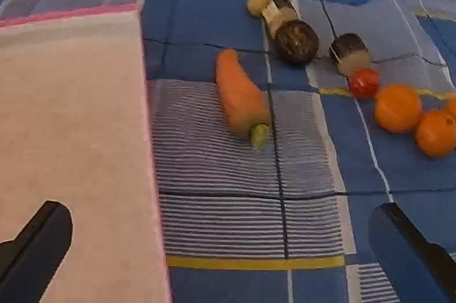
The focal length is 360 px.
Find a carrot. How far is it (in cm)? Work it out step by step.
Pixel: (243, 102)
Opposite edges: (222, 106), (262, 92)
Apparent size = √((262 - 222)² + (106 - 92)²) = 42 px
Actual size ≈ 3.1 cm
Distance from the camera = focal length · actual size / apparent size = 360 · 3.1 / 42 = 26.6 cm
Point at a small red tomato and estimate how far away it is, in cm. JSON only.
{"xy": [365, 81], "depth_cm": 29.3}
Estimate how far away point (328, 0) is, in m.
0.413
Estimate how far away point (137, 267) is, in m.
0.187
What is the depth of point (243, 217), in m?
0.217
